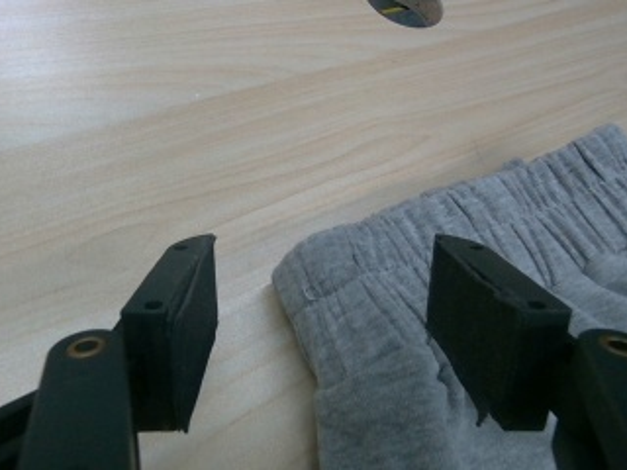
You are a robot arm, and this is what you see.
What distance separates the elastic waistband located at (x=502, y=196) from the camera in m? Reply in plain English.
From the viewpoint of this photo, the elastic waistband located at (x=502, y=196) is 0.190 m away.
Could you check if the point at (x=192, y=194) is closer to the camera than 0.39 m? Answer yes or no.
yes
quick check: the point at (x=238, y=331) or the point at (x=189, y=91) closer to cam? Reply in plain English.
Of the point at (x=238, y=331) and the point at (x=189, y=91), the camera is closer to the point at (x=238, y=331).
I want to know how far the point at (x=530, y=241) is from the camera. Measure in m. Reply in plain English.
Looking through the camera, the point at (x=530, y=241) is about 0.185 m away.
